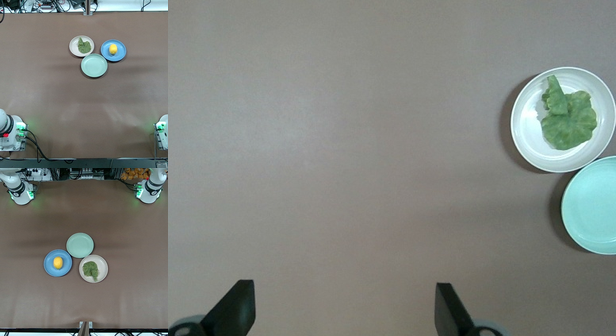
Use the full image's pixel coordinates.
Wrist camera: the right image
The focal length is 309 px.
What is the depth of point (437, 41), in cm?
59.8
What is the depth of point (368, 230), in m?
0.648
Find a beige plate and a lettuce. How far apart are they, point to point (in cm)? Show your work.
Beige plate: pixel (528, 138), depth ≈ 60.7 cm
Lettuce: pixel (567, 118), depth ≈ 59.2 cm
Gap across the image ≈ 7.9 cm
Depth gap = 60.7 - 59.2 = 1.5 cm
Distance = √(gap across the image² + depth gap²) = √(7.9² + 1.5²) = 8.0 cm
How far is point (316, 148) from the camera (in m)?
0.630
